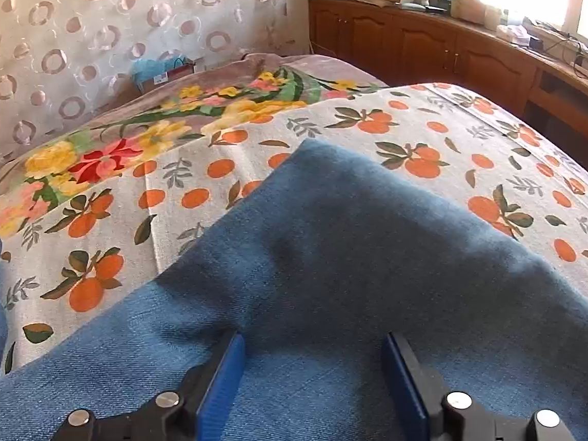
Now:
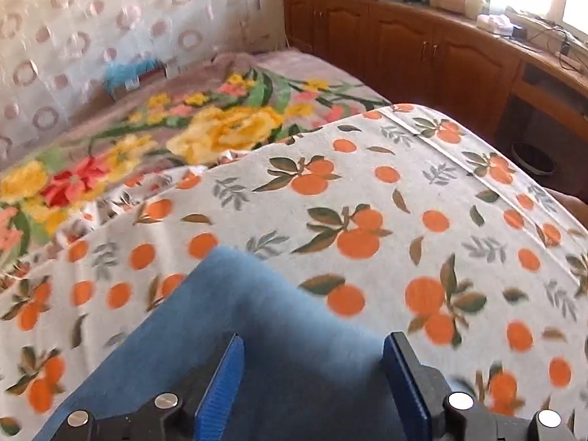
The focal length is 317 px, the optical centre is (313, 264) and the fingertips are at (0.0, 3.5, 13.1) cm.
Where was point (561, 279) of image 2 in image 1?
out of view
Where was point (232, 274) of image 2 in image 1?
[329, 157]
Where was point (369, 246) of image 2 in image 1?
[432, 171]
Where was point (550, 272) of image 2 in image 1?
[580, 211]
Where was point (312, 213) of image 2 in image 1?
[379, 145]
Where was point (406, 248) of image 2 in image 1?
[463, 176]
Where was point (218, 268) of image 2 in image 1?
[316, 151]
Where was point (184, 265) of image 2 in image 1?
[264, 175]
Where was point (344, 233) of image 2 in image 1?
[410, 160]
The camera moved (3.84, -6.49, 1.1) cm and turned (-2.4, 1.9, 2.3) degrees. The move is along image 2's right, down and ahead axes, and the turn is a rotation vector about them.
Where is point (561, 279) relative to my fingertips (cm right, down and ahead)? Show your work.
In image 1: out of view, so can't triangulate
Estimated depth ≈ 17.4 cm
Right of the camera ≈ 17.6 cm
Down from the camera ≈ 1.1 cm
From the fingertips = (right, down, depth) - fingertips = (17.6, 1.1, 17.4) - (0.0, 3.5, 13.1) = (17.6, -2.4, 4.3) cm
Between the fingers? no
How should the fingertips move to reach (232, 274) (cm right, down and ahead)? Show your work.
In image 1: (329, 157)
Lens distortion: small
Without the rotation = (329, 157) rotated by (2.4, -1.9, -2.3) degrees = (314, 142)
Disparity in y = 142 - 274 = -132 px
Pixels from centre = 142 - 264 = -122 px
Depth = (focal length × move down - pixels from centre × move ahead) / disparity = (317 × (-6.49) - (-122) × 1.1) / (-132) = (-2057.33 - (-134.2)) / (-132) = -1923.13 / (-132) = 14.6 cm
Right of the camera = (x - centre x) × depth / focal length = (232 - 313) × 14.6 / 317 = -3.7 cm
Down from the camera = (y - centre y) × depth / focal length = (274 - 264) × 14.6 / 317 = 0.5 cm
From the fingertips = (right, down, depth) - fingertips = (-3.7, 0.5, 14.6) - (0.0, 3.5, 13.1) = (-3.7, -3.0, 1.5) cm
Between the fingers? no
